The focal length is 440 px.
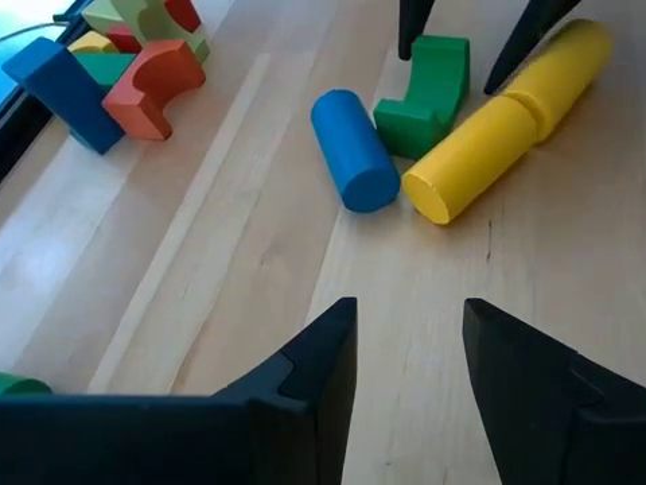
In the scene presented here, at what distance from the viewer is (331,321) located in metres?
0.090

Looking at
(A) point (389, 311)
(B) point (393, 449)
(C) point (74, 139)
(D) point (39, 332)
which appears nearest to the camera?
(B) point (393, 449)

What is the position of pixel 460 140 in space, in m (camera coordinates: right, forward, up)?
(0.060, 0.186, 0.044)

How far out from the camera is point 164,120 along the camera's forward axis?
28.3cm

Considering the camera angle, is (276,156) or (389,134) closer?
(389,134)

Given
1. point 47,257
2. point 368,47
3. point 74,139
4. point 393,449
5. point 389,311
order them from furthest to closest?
point 74,139 → point 368,47 → point 47,257 → point 389,311 → point 393,449

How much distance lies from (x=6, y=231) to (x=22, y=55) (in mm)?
102

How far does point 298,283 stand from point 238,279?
3.1 centimetres

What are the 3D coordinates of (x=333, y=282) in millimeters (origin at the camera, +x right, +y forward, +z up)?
(5, 199, -18)

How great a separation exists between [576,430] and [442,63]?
0.204 metres

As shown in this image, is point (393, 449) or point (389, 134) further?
point (389, 134)

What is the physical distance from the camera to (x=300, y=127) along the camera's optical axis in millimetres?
259

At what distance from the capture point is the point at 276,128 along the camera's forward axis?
26.4cm

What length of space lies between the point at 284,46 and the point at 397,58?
0.084 meters

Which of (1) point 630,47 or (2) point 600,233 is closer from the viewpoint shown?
(2) point 600,233

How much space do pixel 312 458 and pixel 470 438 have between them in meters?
0.113

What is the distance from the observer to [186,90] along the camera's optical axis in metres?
0.308

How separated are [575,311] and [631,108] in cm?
11.6

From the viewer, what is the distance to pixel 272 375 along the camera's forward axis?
0.068m

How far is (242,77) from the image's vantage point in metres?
0.299

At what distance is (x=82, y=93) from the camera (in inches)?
10.64

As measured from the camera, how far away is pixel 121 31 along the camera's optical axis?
0.312 metres

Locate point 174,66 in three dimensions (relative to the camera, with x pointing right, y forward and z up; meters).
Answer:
(-0.096, 0.293, 0.114)
